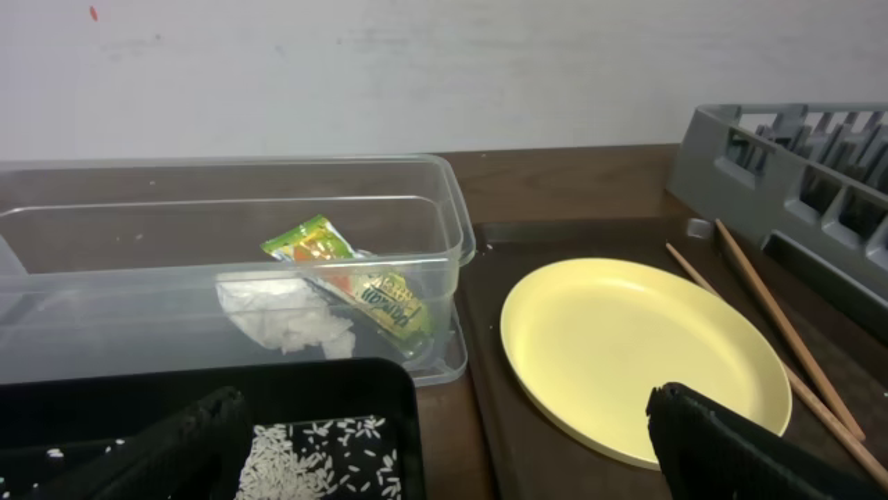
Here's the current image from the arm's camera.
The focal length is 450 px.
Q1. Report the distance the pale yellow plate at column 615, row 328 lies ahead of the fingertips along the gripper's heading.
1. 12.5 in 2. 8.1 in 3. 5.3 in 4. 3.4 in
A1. 2.

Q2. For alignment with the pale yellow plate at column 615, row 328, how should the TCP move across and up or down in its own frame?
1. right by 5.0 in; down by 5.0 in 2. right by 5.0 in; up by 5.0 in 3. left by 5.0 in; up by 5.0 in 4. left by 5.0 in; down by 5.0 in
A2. 1.

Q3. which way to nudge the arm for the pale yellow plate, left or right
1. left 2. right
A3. 2.

